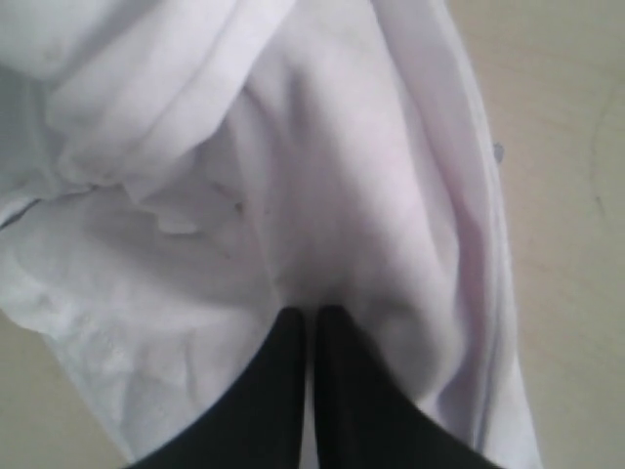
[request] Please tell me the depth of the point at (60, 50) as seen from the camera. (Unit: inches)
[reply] 3.8 inches.
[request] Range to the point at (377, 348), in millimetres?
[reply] 116 millimetres.
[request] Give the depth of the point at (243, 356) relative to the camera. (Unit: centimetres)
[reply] 14.0 centimetres.
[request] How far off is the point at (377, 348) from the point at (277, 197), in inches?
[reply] 1.7 inches.
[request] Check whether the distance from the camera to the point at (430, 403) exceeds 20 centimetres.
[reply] No.
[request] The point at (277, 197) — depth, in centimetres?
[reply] 12.2 centimetres.
